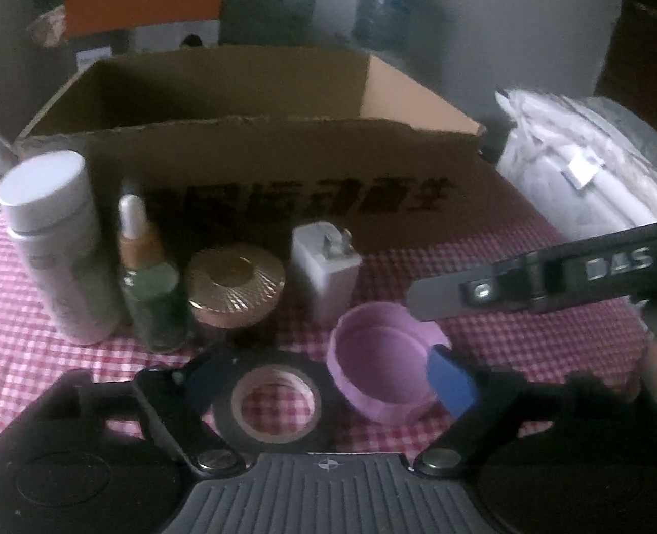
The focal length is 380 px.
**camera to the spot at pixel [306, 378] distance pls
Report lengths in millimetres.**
188

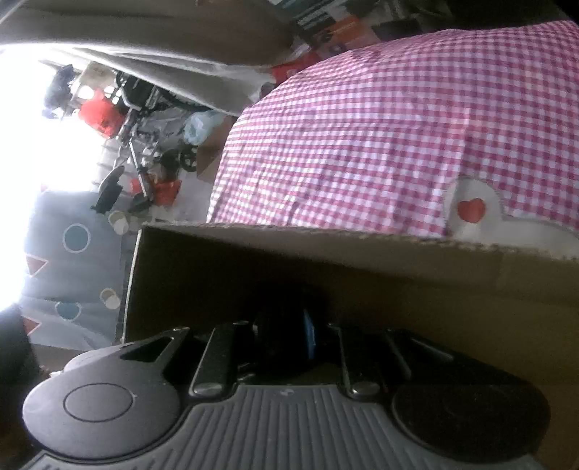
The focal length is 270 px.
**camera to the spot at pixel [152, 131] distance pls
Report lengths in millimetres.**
1192

